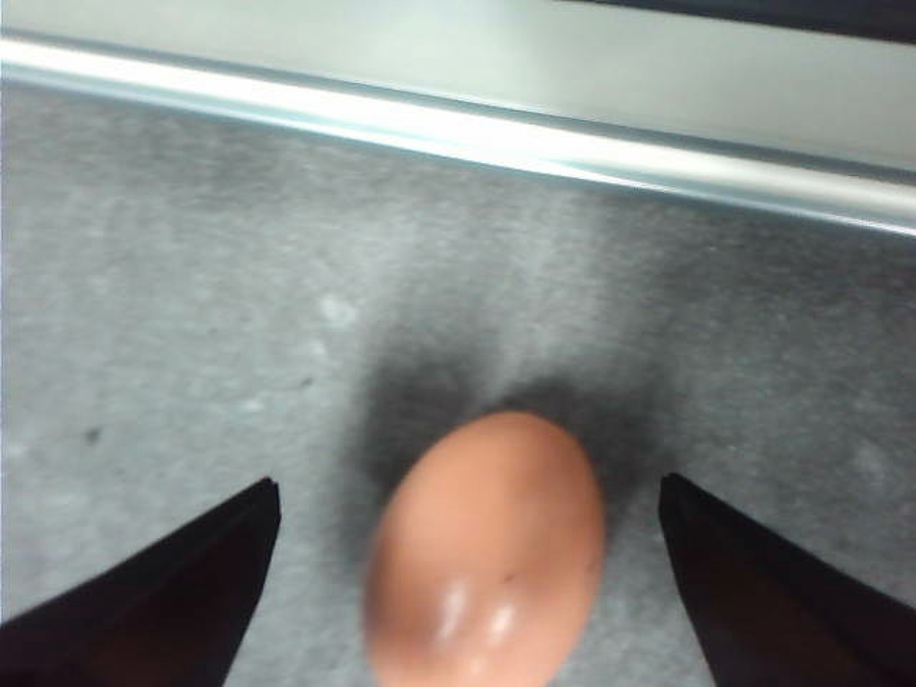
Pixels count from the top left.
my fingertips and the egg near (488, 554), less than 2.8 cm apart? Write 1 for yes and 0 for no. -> 1
